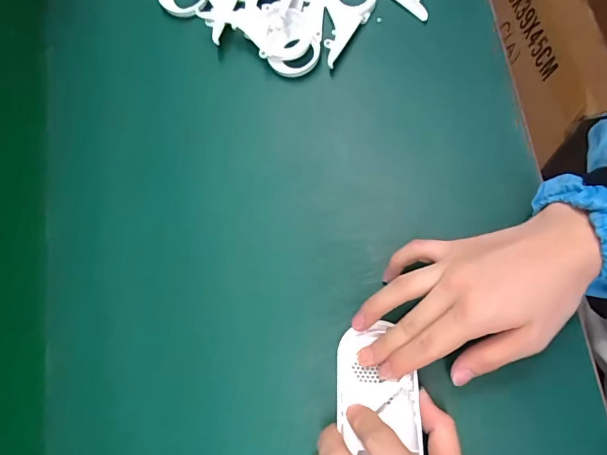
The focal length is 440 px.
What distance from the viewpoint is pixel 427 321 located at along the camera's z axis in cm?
26.6

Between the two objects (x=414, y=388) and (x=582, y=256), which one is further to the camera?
(x=414, y=388)

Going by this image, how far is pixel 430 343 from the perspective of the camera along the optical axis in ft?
0.838

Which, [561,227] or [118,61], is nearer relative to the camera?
[561,227]

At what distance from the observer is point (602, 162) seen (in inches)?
11.19

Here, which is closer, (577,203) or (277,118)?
(577,203)

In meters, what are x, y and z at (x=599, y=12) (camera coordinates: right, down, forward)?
(0.623, -0.446, 0.896)

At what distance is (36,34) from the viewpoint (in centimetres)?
42.9

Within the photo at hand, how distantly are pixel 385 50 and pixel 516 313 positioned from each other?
0.857 feet

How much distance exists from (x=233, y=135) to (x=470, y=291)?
0.947ft

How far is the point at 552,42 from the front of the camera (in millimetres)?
550

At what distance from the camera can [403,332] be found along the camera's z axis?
0.276 m

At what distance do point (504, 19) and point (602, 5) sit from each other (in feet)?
1.439

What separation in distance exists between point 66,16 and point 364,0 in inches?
10.53

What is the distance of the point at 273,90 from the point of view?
0.413 meters

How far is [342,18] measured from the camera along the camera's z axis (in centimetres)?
39.1

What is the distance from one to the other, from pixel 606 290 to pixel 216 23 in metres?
0.363

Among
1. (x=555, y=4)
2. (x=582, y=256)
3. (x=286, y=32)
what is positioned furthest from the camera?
(x=555, y=4)

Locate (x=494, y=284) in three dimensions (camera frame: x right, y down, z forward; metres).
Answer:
(0.115, 0.034, 0.249)

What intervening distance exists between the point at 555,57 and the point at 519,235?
40.4 centimetres

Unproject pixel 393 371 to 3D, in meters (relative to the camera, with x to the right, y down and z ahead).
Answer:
(0.060, 0.095, 0.276)

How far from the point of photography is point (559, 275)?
0.244 meters

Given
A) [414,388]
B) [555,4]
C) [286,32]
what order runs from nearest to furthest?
1. [414,388]
2. [286,32]
3. [555,4]
